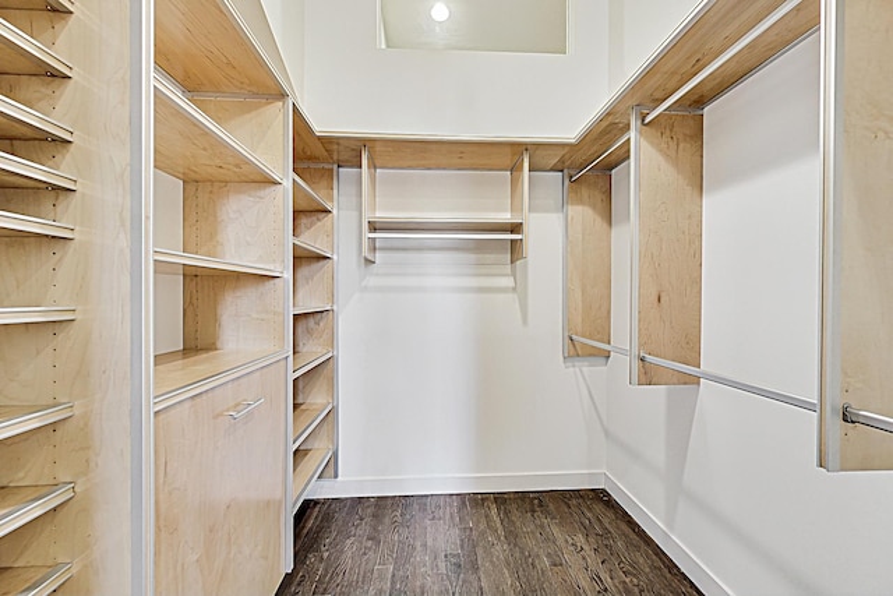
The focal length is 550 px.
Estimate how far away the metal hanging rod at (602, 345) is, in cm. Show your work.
Edges: (568, 337), (629, 353)
Physical span ≈ 32.3 cm
Apparent span = √((629 − 568)² + (353 − 337)²) = 63 px
Depth = focal length × physical span / apparent span = 550 × 32.3 / 63 = 282.0 cm
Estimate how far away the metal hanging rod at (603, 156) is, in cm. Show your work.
Edges: (569, 181), (630, 134)
Physical span ≈ 39.3 cm
Apparent span = √((630 − 569)² + (181 − 134)²) = 77 px
Depth = focal length × physical span / apparent span = 550 × 39.3 / 77 = 280.7 cm
